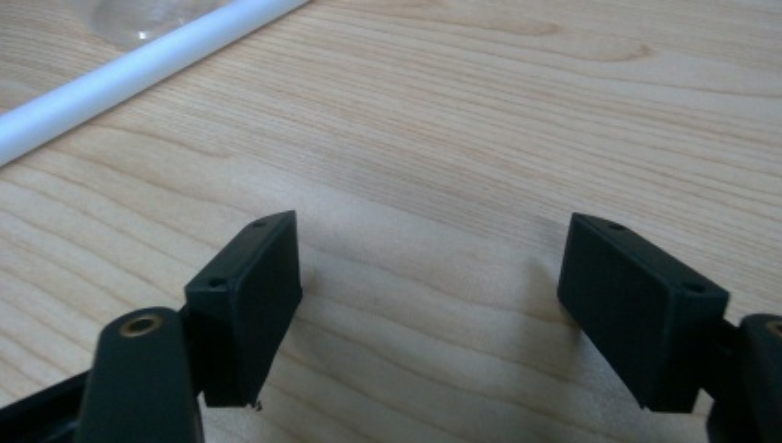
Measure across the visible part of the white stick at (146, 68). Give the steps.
Physical size ≈ 1.2 cm
Edges: (137, 49), (154, 83)
Apparent size = sqrt((154 - 137)^2 + (83 - 49)^2) = 38 px
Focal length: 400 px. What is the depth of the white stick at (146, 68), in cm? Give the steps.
Distance from the camera = focal length * physical size / apparent size = 400 * 1.2 / 38 = 12.6 cm
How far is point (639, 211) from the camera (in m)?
0.116
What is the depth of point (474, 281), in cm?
10.7
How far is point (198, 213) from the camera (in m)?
0.117
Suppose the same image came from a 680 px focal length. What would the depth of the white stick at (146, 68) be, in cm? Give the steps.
Distance from the camera = focal length * physical size / apparent size = 680 * 1.2 / 38 = 21.5 cm
